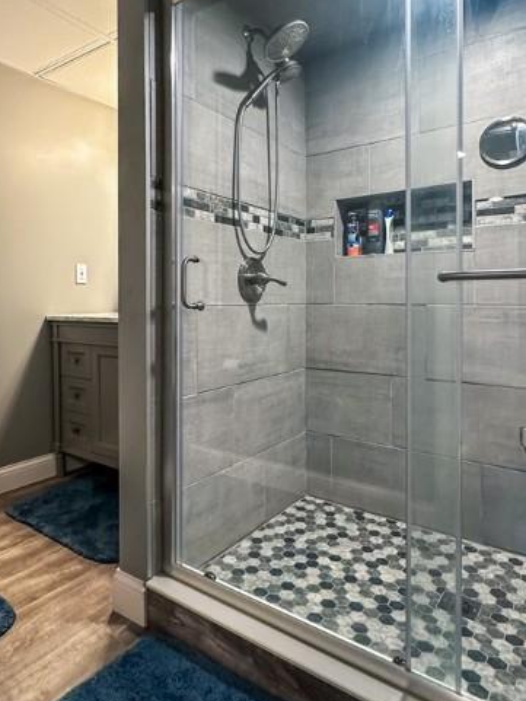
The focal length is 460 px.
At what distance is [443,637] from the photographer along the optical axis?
45.8 inches

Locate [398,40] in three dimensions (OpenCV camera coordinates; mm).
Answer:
(524, -1210, 1717)

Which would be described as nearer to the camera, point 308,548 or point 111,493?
point 308,548

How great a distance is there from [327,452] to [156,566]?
1.01 metres

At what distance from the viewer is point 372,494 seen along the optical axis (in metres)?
2.14

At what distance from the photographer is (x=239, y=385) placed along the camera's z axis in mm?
1874

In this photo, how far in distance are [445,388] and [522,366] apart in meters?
0.72

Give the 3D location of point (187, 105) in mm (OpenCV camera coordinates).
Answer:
(-260, -841, 1504)

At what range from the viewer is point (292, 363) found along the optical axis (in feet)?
7.19

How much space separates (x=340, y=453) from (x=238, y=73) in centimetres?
171

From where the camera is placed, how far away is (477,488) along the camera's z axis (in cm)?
190

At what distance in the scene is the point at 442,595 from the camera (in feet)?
3.96

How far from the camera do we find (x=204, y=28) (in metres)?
1.53

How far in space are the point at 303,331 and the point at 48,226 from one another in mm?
1529

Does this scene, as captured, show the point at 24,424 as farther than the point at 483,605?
Yes

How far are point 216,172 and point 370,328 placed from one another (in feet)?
3.20

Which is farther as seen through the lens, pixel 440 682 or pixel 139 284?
pixel 139 284

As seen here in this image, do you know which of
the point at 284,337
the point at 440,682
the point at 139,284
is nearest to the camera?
the point at 440,682

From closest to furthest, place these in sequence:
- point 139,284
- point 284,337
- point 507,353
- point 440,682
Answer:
point 440,682 < point 139,284 < point 507,353 < point 284,337

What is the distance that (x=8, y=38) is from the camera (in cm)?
198

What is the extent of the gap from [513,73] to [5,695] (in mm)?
2526

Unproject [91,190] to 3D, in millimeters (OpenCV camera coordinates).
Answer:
(-1035, -971, 2663)

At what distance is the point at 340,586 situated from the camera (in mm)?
1595
